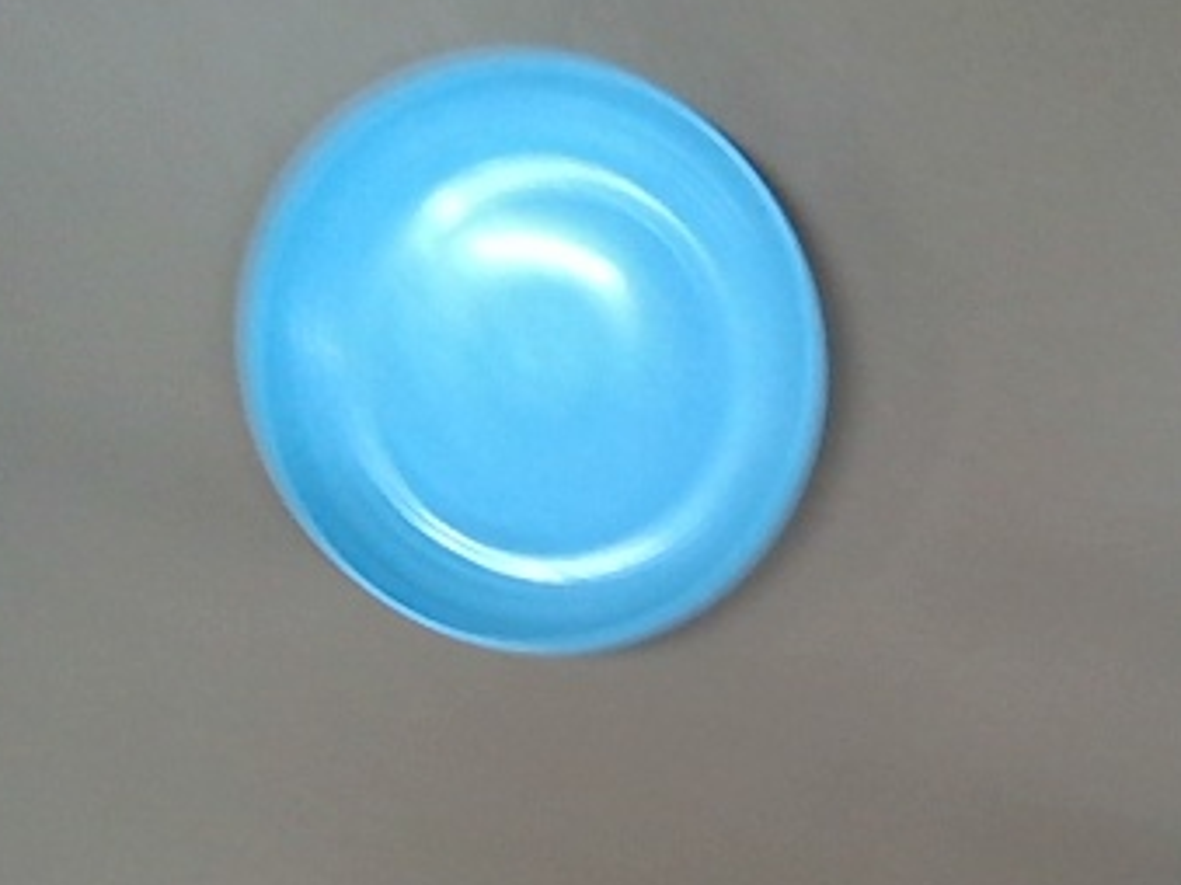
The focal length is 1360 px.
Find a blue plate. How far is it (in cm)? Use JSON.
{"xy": [531, 318], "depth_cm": 47.8}
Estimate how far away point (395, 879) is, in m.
0.53
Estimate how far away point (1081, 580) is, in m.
0.49
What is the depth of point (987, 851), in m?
0.51
